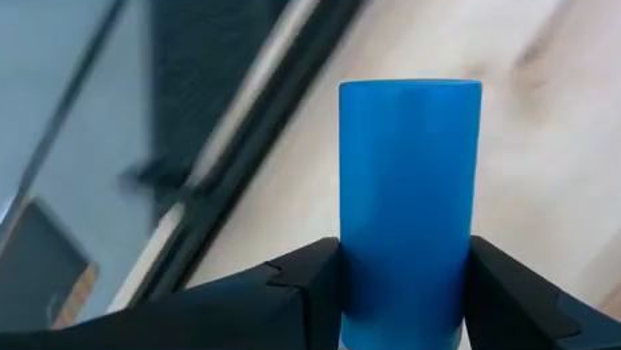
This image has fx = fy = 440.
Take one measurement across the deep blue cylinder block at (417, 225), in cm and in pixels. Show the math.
Actual size ≈ 2.8 cm
Edge pixels: (340, 225), (469, 225)
Apparent size = 469 - 340 = 129 px
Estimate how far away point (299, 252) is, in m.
0.098
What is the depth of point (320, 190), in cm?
26.4
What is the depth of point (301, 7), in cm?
26.3
